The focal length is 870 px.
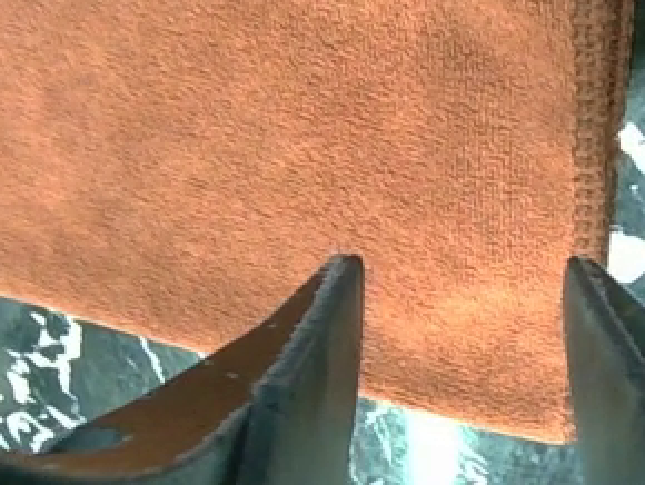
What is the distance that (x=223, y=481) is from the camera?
7.4 centimetres

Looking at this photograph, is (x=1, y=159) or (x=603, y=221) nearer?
(x=603, y=221)

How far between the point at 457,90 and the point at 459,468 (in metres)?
0.129

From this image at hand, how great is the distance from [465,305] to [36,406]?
19.9cm

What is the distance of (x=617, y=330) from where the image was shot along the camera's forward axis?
0.345ft

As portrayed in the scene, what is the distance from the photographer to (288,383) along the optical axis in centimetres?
9.5

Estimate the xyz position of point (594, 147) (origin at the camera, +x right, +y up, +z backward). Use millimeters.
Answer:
(54, 18, -165)

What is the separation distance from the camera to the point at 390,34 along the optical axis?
17.7 cm

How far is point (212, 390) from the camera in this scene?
0.094 metres

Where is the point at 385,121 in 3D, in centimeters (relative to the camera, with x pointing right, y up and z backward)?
(1.4, 2.7, -19.1)

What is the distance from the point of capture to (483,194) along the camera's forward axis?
0.620 ft

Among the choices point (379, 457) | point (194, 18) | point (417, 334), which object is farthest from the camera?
point (379, 457)

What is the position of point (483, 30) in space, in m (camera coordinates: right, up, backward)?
(0.031, 0.041, -0.164)

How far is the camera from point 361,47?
0.183 metres

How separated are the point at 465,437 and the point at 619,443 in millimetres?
157

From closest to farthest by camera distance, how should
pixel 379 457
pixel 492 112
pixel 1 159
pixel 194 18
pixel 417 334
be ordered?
pixel 492 112 → pixel 194 18 → pixel 417 334 → pixel 1 159 → pixel 379 457

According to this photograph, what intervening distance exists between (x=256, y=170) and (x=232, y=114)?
0.015 metres

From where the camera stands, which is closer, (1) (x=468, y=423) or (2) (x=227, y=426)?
(2) (x=227, y=426)

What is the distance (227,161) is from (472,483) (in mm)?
122

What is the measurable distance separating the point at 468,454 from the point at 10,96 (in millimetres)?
159

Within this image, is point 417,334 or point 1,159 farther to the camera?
point 1,159

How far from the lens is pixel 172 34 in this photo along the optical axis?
0.202 m

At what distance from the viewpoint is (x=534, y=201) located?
0.182 metres
